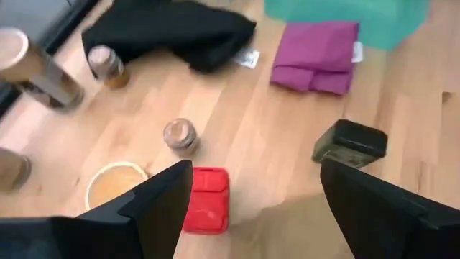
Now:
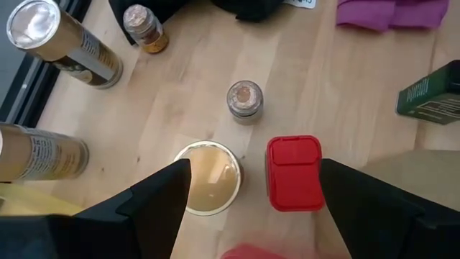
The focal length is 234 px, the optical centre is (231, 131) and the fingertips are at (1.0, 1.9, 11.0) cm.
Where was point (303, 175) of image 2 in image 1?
[211, 201]
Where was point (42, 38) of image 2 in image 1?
[9, 63]
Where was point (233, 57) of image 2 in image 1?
[182, 98]
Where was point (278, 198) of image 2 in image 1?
[187, 220]
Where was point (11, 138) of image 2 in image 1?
out of view
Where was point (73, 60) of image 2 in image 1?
[34, 84]
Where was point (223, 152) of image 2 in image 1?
[140, 175]
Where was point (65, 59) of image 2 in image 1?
[27, 82]
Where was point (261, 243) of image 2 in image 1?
out of view
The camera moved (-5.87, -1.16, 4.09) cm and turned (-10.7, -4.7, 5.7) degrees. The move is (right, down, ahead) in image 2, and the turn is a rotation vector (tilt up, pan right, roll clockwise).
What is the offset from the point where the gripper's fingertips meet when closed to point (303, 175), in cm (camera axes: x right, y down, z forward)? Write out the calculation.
Same point in image 1: (211, 201)
Lens distortion: small
With the camera's turn undone = (211, 201) rotated by (10.7, 4.7, -5.7) degrees = (235, 156)
Parallax in x = 235 - 303 = -68 px
Pixels from centre = 235 - 231 = 4 px
Depth = (focal length * move right - pixels from centre * move ahead) / parallax = (234 * (-5.87) - 4 * 4.09) / (-68) = (-1373.58 - 16.36) / (-68) = -1389.94 / (-68) = 20.4 cm
Right of the camera = (x - centre x) * depth / focal length = (303 - 231) * 20.4 / 234 = 6.3 cm
Down from the camera = (y - centre y) * depth / focal length = (175 - 131) * 20.4 / 234 = 3.8 cm
Offset = (right, down, depth) - fingertips = (6.3, 3.8, 20.4) - (1.0, 1.9, 11.0) = (5.3, 1.9, 9.4) cm
Between the fingers? no
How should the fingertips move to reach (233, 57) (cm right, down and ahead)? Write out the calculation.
Same point in image 1: (182, 98)
Lens distortion: small
With the camera's turn undone = (182, 98) rotated by (10.7, 4.7, -5.7) degrees = (195, 57)
Parallax in x = 195 - 233 = -38 px
Pixels from centre = 195 - 231 = -36 px
Depth = (focal length * move right - pixels from centre * move ahead) / parallax = (234 * (-5.87) - (-36) * 4.09) / (-38) = (-1373.58 - (-147.24)) / (-38) = -1226.34 / (-38) = 32.3 cm
Right of the camera: about 0.3 cm
Down from the camera: about -10.4 cm
Offset = (right, down, depth) - fingertips = (0.3, -10.4, 32.3) - (1.0, 1.9, 11.0) = (-0.7, -12.3, 21.3) cm
Between the fingers? no
